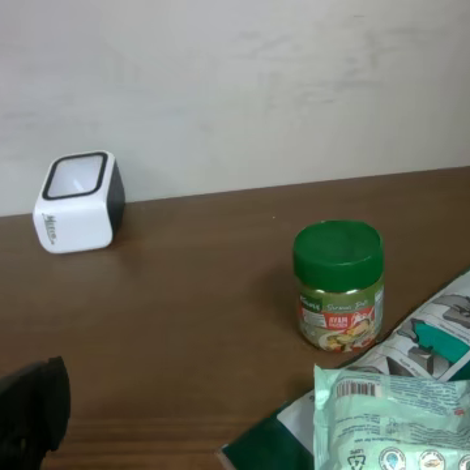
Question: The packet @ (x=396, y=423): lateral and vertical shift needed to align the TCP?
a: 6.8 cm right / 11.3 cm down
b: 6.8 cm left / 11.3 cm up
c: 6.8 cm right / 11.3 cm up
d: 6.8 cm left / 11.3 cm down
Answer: a

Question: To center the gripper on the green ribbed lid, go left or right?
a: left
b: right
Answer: b

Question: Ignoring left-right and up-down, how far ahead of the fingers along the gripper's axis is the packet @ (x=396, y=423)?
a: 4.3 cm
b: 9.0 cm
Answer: b

